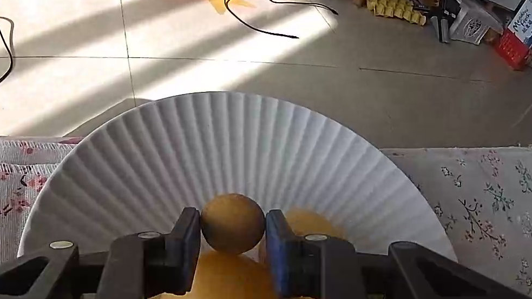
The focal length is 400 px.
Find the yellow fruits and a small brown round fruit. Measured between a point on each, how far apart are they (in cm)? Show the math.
Yellow fruits: pixel (232, 289), depth ≈ 14.1 cm
Small brown round fruit: pixel (232, 223), depth ≈ 14.2 cm
Gap in the image plane ≈ 2.6 cm
Depth gap = 14.2 - 14.1 = 0.1 cm
Straight-line distance = √(gap in the image plane² + depth gap²) = √(2.6² + 0.1²) = 2.6 cm
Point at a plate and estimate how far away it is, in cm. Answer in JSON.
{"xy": [212, 135], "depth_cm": 20.6}
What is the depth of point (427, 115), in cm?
97.8
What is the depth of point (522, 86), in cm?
140.1
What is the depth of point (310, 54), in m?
0.968
